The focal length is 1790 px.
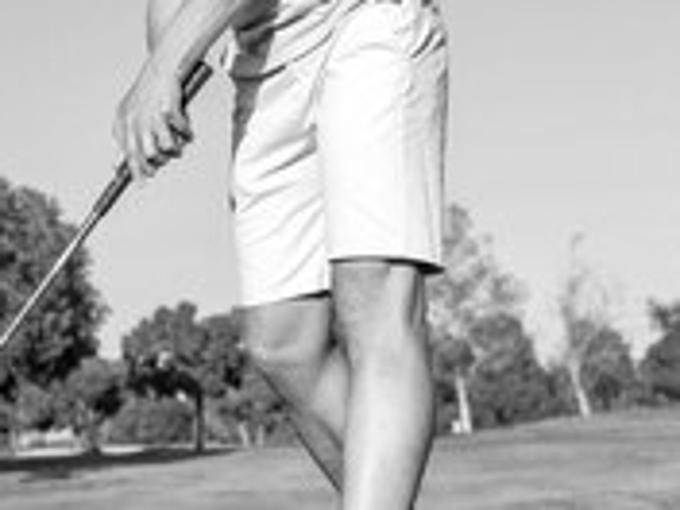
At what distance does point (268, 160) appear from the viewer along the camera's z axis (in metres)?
5.22

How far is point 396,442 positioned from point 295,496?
5195 cm

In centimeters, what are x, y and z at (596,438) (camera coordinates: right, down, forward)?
(996, 711, 7220)

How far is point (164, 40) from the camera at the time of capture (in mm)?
4721

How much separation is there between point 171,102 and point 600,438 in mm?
68609

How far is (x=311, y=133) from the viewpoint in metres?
5.17

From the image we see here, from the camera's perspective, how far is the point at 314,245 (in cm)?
522

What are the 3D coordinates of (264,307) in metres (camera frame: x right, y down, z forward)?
(-0.22, 0.15, 5.27)

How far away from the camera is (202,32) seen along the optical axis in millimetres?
4663

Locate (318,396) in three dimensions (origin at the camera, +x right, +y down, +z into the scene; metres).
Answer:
(-0.07, 0.41, 5.28)

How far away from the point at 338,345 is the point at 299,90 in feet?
2.57

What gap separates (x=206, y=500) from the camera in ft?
186

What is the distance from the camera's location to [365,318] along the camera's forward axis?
4802 millimetres

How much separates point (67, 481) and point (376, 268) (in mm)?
67687

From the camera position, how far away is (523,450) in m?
67.4

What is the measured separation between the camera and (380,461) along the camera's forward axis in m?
4.71

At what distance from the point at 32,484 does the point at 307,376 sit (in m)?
65.7
